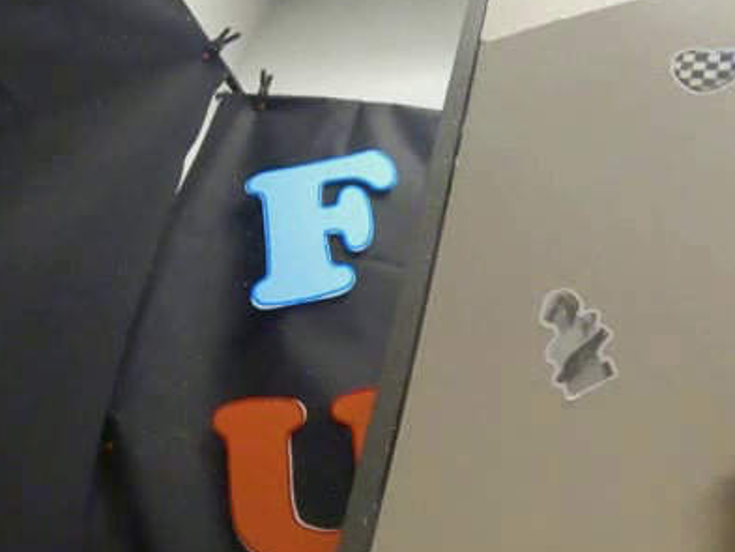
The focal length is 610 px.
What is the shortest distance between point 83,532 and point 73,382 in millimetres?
250

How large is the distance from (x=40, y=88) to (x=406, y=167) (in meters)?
0.629

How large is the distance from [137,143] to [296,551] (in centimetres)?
75.6

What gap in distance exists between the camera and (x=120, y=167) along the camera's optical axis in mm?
874

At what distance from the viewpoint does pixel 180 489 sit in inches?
30.90

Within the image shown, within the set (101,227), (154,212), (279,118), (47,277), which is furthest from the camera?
(279,118)

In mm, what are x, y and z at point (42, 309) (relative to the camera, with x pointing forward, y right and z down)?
(705, -428, 41)

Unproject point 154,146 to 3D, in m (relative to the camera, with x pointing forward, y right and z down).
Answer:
(0.964, -0.364, -0.257)

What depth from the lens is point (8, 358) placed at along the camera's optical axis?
638 millimetres

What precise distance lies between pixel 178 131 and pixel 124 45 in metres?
0.225

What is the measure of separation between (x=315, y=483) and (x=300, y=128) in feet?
2.445

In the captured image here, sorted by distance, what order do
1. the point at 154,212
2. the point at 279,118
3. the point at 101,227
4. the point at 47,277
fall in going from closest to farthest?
the point at 47,277 → the point at 101,227 → the point at 154,212 → the point at 279,118

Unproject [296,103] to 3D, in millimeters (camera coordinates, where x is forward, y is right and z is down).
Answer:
(1181, -146, -404)

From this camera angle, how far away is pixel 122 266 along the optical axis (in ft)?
2.890

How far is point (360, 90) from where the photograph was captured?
1.785 metres

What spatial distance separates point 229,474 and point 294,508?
0.111 m

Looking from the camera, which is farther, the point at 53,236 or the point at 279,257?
the point at 279,257

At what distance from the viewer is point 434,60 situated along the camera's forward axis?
180.6cm

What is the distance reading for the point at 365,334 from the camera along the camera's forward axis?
0.899 meters

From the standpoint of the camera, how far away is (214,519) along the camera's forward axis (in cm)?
76.9

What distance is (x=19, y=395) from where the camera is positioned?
2.127ft

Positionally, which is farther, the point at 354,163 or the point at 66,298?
the point at 354,163

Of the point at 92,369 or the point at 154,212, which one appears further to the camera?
the point at 154,212
